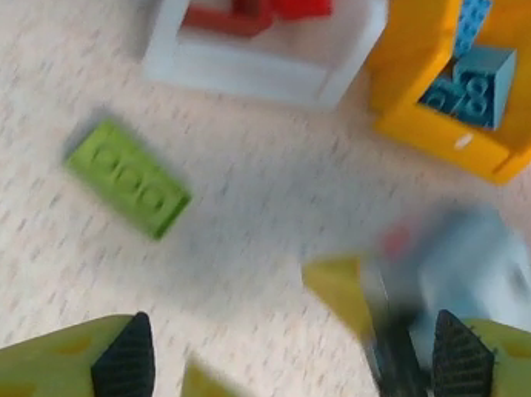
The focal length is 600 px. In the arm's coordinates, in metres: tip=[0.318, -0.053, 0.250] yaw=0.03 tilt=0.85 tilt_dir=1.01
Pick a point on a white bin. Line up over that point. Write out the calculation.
White bin: at (328, 50)
Spot straight below the gripper: (37, 276)
Offset right in the image ≈ 0.146 m
Offset up in the image ≈ 0.131 m
Image right, in the arm's axes = (cos(yaw), sin(yaw)) = (cos(0.03), sin(0.03)) = (1.000, 0.030)
Image up, in the arm's axes = (-sin(yaw), cos(yaw)) = (-0.030, 1.000)
Move = offset right · image right + offset up · image up = 0.146 · (1.000, 0.030) + 0.131 · (-0.030, 1.000) = (0.142, 0.135) m
Target = tip + move = (0.318, -0.053) + (0.142, 0.135) = (0.460, 0.082) m
Distance to move = √(0.142² + 0.135²) = 0.196 m
Lined up already (within 0.02 m)? 0.196 ≥ 0.02, so no
